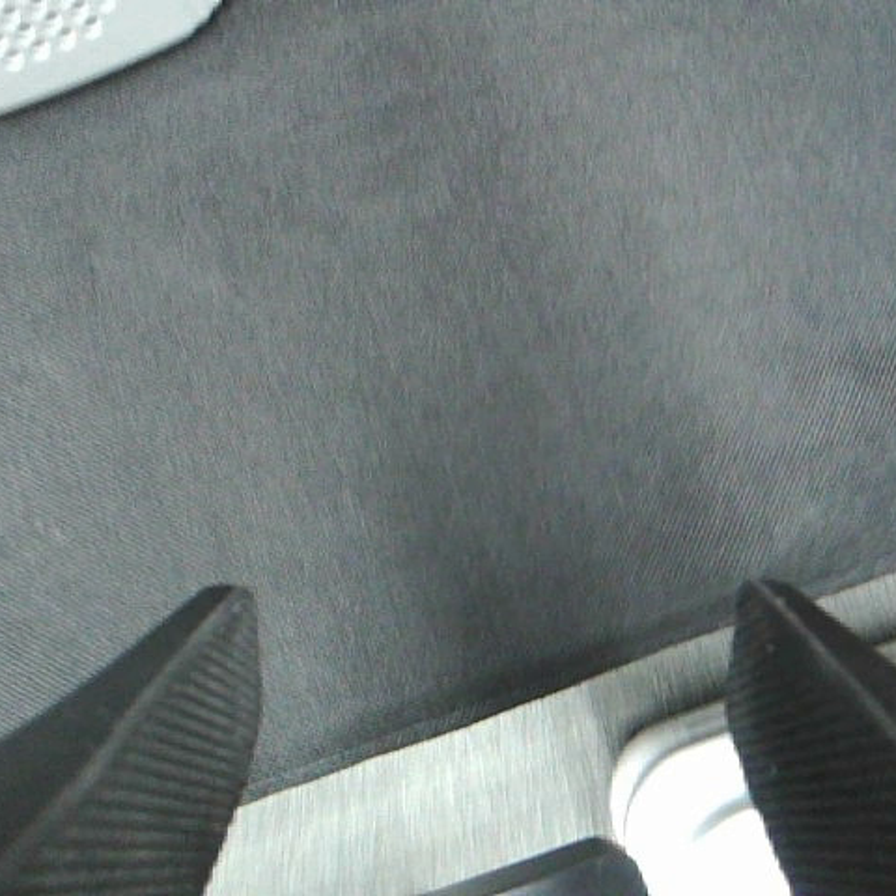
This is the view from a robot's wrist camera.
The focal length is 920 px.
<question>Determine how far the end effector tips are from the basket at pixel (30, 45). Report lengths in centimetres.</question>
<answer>approx. 32.2 cm</answer>
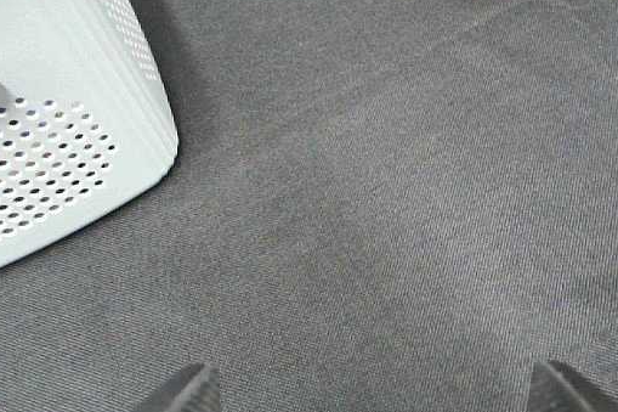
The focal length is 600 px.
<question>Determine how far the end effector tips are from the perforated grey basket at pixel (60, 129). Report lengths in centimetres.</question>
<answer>approx. 30.1 cm</answer>
